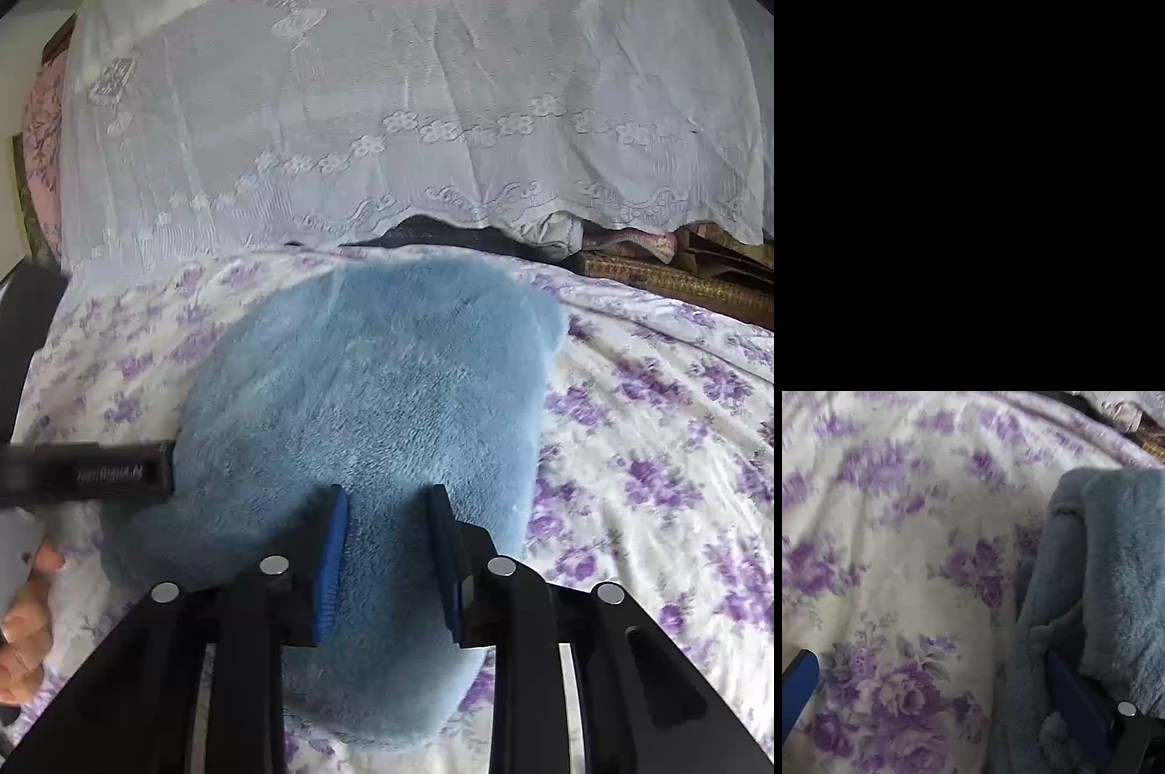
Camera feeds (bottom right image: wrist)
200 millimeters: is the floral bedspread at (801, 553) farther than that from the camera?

no

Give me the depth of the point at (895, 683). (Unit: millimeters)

105 millimeters

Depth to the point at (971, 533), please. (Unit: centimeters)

16.3 centimeters

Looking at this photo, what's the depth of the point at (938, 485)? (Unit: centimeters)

17.9 centimeters

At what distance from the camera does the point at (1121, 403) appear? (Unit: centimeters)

36.9 centimeters

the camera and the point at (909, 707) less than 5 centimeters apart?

no

